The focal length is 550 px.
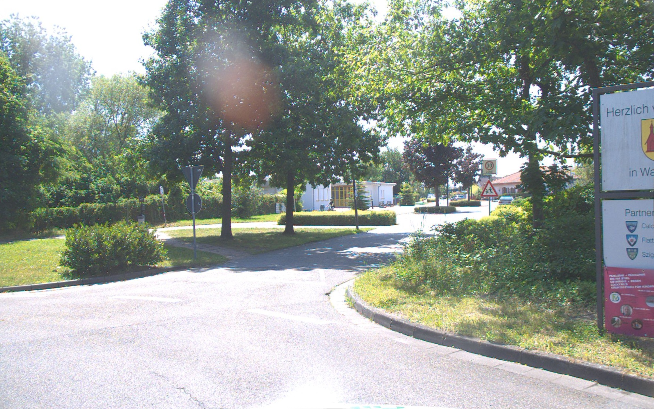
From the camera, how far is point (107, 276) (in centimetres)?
1264

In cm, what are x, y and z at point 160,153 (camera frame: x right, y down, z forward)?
(-641, -168, 2053)

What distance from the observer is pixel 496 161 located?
24116 mm

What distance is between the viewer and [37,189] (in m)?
29.2

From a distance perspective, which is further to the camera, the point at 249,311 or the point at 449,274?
the point at 449,274

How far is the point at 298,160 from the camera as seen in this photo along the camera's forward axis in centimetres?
2146

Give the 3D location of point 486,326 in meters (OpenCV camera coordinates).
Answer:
(1.82, 1.41, 6.52)

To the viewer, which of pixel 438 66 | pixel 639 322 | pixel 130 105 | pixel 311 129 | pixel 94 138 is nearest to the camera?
pixel 639 322

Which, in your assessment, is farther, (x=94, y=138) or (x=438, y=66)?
(x=94, y=138)

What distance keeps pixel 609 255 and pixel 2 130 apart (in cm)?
2499

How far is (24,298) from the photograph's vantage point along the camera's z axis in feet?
32.9

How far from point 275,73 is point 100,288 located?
939 centimetres

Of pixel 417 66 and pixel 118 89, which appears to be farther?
pixel 118 89

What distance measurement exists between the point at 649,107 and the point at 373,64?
211 inches

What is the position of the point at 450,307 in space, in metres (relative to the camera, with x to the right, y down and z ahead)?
(1.66, 1.42, 7.73)

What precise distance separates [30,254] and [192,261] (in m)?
5.97

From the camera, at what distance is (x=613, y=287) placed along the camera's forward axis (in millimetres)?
5997

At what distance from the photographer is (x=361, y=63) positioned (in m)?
10.5

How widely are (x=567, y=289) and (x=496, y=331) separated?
247 centimetres

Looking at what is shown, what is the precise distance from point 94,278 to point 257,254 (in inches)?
258

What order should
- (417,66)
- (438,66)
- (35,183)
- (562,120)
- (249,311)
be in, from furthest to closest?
(35,183)
(417,66)
(438,66)
(562,120)
(249,311)

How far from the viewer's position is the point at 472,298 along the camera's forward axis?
8099 millimetres

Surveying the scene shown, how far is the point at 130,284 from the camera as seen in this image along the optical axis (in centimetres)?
1154
